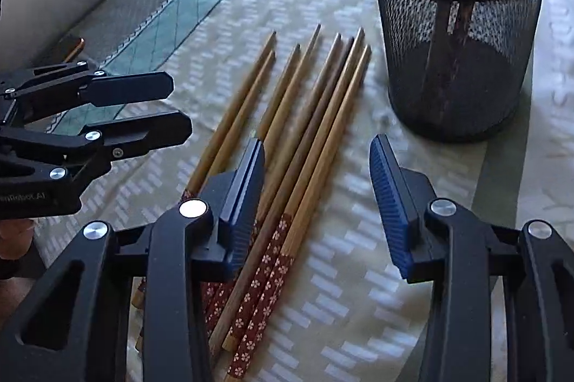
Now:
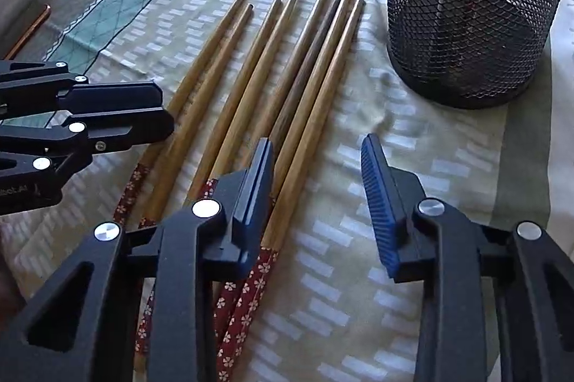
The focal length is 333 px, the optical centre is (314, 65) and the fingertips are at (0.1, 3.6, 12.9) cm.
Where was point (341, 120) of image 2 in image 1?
[348, 154]
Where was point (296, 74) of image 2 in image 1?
[312, 114]
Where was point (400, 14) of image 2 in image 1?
[396, 65]
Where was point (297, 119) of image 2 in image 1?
[312, 152]
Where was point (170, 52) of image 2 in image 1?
[203, 92]
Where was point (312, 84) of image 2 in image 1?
[325, 123]
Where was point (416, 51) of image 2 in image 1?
[410, 95]
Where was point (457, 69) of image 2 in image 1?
[443, 111]
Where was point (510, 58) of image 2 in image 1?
[490, 101]
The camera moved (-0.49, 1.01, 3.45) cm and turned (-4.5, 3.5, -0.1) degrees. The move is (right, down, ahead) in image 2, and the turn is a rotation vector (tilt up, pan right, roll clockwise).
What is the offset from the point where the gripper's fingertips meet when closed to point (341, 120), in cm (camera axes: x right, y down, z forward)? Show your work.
Same point in image 1: (348, 154)
Lens distortion: small
With the camera's turn undone = (348, 154) rotated by (4.5, -3.5, 0.1) degrees = (327, 126)
Shift in x = 327 - 341 = -14 px
Pixels from centre = 327 - 314 = 13 px
Depth = (focal length * move right - pixels from centre * move ahead) / shift = (333 * (-0.49) - 13 * 3.45) / (-14) = (-163.17 - 44.85) / (-14) = -208.02 / (-14) = 14.9 cm
Right of the camera = (x - centre x) * depth / focal length = (341 - 314) * 14.9 / 333 = 1.2 cm
Down from the camera = (y - centre y) * depth / focal length = (120 - 65) * 14.9 / 333 = 2.5 cm
Offset = (right, down, depth) - fingertips = (1.2, 2.5, 14.9) - (0.1, 3.6, 12.9) = (1.1, -1.1, 2.0) cm
Is that point where the fingertips would close? no
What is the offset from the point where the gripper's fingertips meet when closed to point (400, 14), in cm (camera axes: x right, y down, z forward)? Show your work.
Same point in image 1: (396, 65)
Lens distortion: too large to triangulate
Depth by eye ≈ 13.1 cm
Right of the camera = (x - centre x) * depth / focal length = (400 - 314) * 13.1 / 333 = 3.4 cm
Down from the camera = (y - centre y) * depth / focal length = (14 - 65) * 13.1 / 333 = -2.0 cm
Offset = (right, down, depth) - fingertips = (3.4, -2.0, 13.1) - (0.1, 3.6, 12.9) = (3.3, -5.6, 0.2) cm
Is that point where the fingertips would close? no
